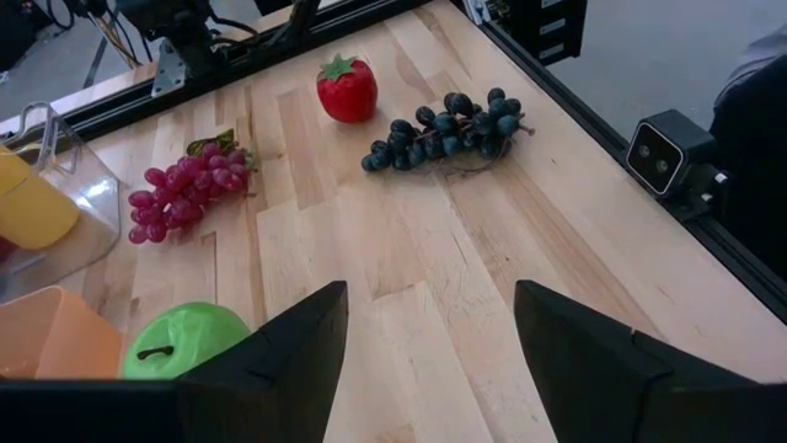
Question: which one is more distant the green apple at column 198, row 330 or the yellow squeeze bottle at column 39, row 213
Answer in a sentence.
Answer: It would be the yellow squeeze bottle.

Question: What's the as-the-crow-flies distance from the green apple at column 198, row 330 to the yellow squeeze bottle at column 39, row 213 in cm? Round it. Tell me briefly.
Answer: About 31 cm apart.

Question: Jaw opening for the red fruit at column 346, row 79 in cm? Round it. Answer in a sentence.
Answer: It measures about 6 cm.

Question: Could you estimate how far the red fruit at column 346, row 79 is from the camera in cm? Round it. Tell me briefly.
Answer: 40 cm from the camera.

